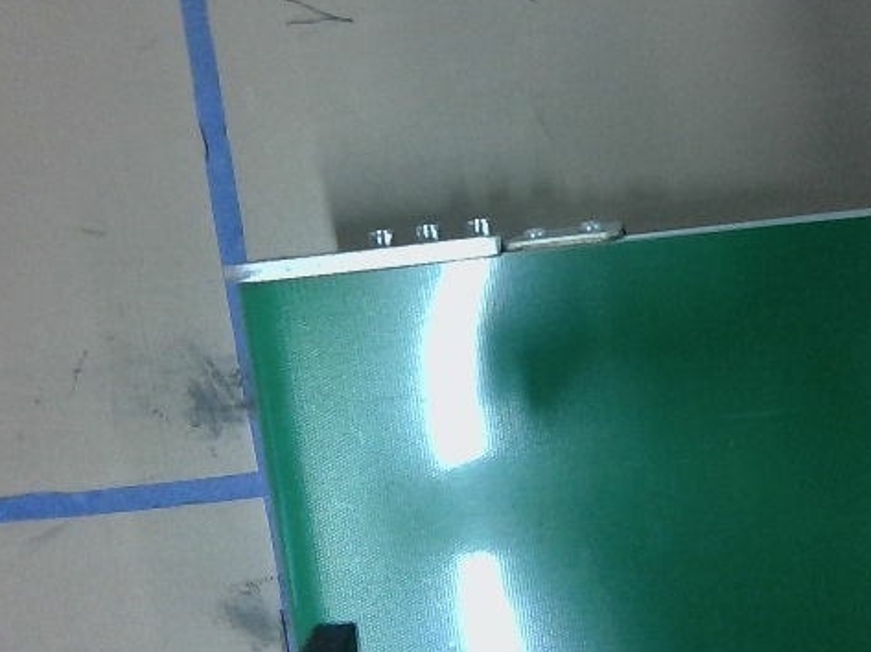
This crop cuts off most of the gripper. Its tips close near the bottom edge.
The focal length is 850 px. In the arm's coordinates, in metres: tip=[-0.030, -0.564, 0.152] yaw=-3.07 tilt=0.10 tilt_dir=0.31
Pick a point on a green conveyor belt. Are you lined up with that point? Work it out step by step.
Green conveyor belt: pixel (617, 492)
Spot straight below the gripper: (619, 496)
Error right in the image ≈ 0.000 m
Error up in the image ≈ 0.001 m
Image right, in the arm's axes = (cos(yaw), sin(yaw)) = (cos(-3.07), sin(-3.07)) = (-0.997, -0.072)
Image up, in the arm's axes = (-sin(yaw), cos(yaw)) = (0.072, -0.997)
Move = error right × image right + error up × image up = 0.000 × (-0.997, -0.072) + 0.001 × (0.072, -0.997) = (0.000, -0.001) m
Target = tip + move = (-0.030, -0.564) + (0.000, -0.001) = (-0.030, -0.565) m
Length of the move = √(0.000² + (-0.001)²) = 0.001 m
Lined up (within 0.02 m)? 0.001 < 0.02, so yes
